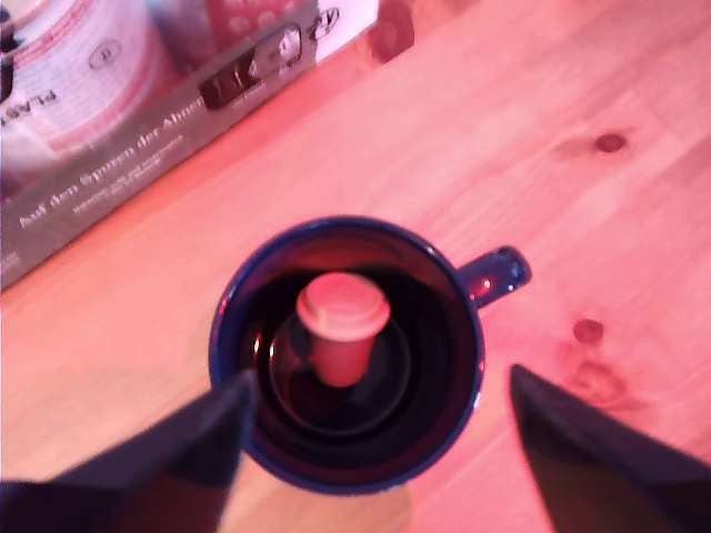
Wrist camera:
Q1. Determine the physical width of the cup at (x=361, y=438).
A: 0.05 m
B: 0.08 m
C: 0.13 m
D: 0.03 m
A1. B

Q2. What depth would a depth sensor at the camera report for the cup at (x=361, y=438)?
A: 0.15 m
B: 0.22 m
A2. B

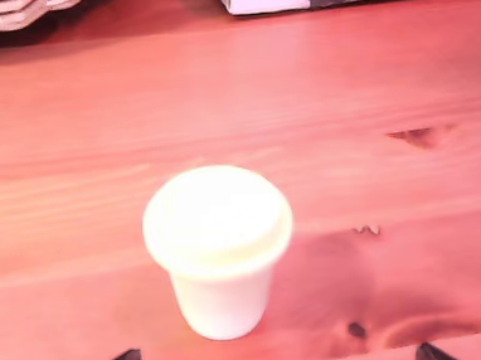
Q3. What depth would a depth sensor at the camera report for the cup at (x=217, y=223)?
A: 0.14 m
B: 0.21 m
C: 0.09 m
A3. A

